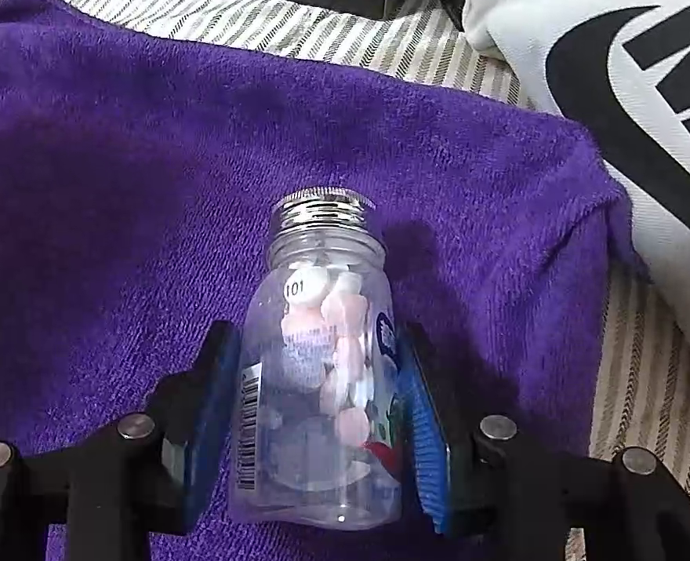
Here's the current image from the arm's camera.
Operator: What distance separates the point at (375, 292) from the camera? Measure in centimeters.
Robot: It's about 10.7cm away.
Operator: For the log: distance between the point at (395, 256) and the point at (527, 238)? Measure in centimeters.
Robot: Looks like 4.0cm.
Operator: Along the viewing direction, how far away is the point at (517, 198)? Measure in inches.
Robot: Maybe 5.1in.
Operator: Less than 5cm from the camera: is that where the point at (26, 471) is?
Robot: No.
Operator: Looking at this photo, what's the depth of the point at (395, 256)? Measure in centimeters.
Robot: Somewhere near 14.2cm.
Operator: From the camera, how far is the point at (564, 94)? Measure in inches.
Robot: The point at (564, 94) sits about 5.0in away.
